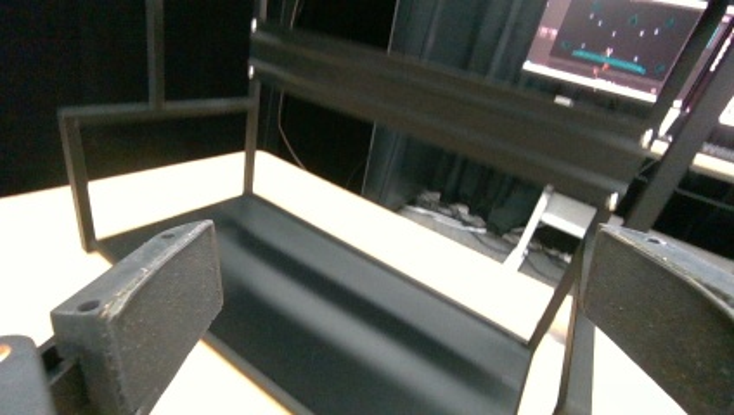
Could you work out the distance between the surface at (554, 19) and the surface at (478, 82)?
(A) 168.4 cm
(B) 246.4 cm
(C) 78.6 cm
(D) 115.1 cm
(A) 168.4 cm
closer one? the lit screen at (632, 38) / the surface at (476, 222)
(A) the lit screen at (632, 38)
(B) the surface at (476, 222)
(A) the lit screen at (632, 38)
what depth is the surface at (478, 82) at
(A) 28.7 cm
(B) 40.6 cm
(A) 28.7 cm
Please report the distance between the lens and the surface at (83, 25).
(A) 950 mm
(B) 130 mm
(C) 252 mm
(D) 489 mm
(A) 950 mm
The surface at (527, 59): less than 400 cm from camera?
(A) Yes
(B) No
(A) Yes
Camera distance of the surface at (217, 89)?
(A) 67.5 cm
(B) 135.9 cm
(B) 135.9 cm
